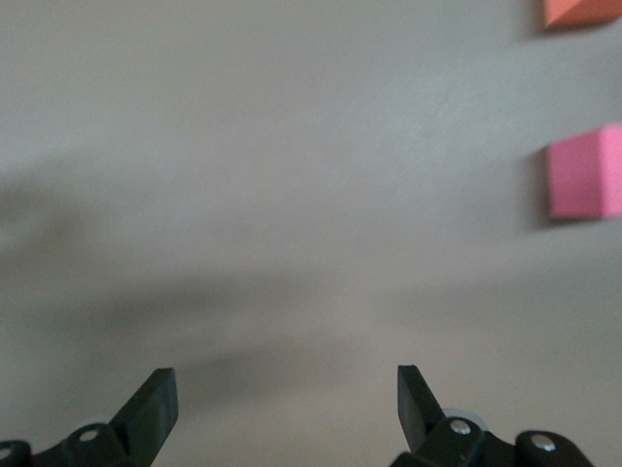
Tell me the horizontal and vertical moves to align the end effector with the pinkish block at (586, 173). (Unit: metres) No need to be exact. 0.21 meters right and 0.09 meters up
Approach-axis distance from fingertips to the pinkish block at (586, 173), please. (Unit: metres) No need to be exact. Approx. 0.11 meters
